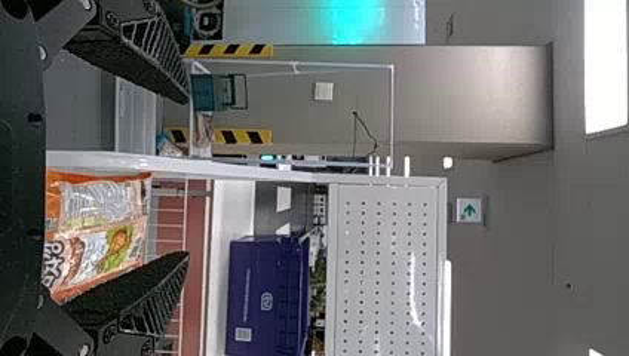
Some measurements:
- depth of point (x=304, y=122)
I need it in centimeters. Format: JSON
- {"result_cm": 225.2}
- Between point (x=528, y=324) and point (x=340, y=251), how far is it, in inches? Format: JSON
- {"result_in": 97.9}
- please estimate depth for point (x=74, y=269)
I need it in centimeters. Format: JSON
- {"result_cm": 33.7}
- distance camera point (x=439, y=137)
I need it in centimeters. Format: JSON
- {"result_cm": 214.5}
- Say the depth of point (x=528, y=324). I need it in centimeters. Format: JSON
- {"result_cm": 226.4}
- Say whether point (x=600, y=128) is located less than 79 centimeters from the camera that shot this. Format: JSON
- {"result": false}
